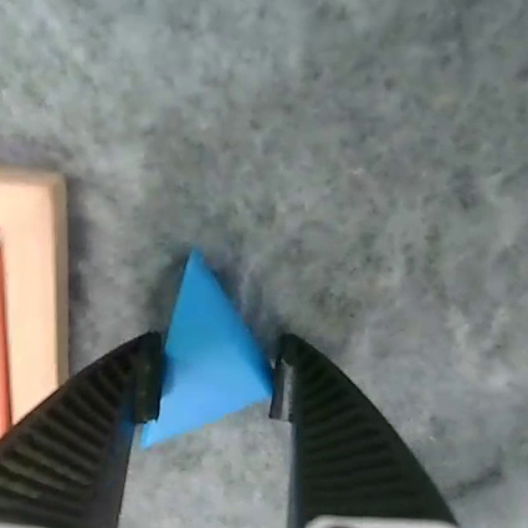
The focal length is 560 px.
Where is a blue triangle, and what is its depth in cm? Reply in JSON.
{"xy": [208, 345], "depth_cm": 10.8}
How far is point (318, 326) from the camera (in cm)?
11.7
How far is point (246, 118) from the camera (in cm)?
10.0
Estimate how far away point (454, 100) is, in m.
0.10
